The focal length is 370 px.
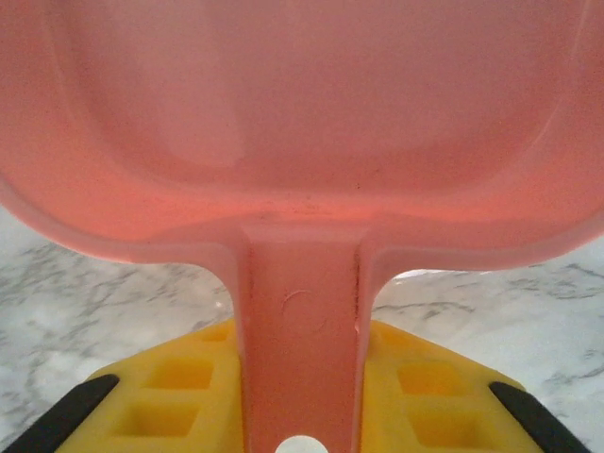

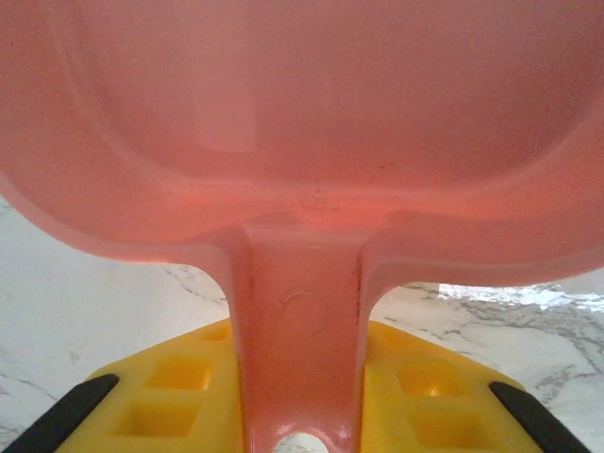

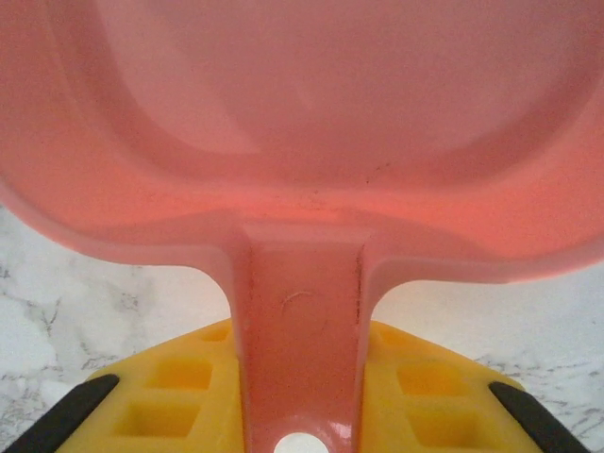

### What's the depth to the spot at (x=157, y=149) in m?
Approx. 0.096 meters

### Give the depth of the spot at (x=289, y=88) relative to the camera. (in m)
Approx. 0.089 meters

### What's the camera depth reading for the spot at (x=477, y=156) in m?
Approx. 0.088 meters

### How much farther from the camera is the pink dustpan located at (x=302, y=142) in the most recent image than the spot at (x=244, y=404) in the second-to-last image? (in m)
0.032 meters

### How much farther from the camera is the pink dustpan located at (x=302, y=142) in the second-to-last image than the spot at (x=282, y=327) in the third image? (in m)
0.021 meters

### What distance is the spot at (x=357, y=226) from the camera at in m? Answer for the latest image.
Approx. 0.075 meters

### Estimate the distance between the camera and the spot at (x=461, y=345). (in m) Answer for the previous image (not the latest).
Approx. 0.105 meters

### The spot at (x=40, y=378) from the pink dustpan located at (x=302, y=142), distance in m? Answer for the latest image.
Approx. 0.140 meters

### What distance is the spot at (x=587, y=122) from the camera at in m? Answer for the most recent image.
Approx. 0.080 meters

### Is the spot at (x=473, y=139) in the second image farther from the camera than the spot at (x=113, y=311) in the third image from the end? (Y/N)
N

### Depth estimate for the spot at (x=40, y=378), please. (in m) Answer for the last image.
Approx. 0.143 meters

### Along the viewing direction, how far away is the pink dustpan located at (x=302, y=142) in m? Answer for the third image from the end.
Approx. 0.092 meters

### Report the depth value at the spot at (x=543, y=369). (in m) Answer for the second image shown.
Approx. 0.102 meters

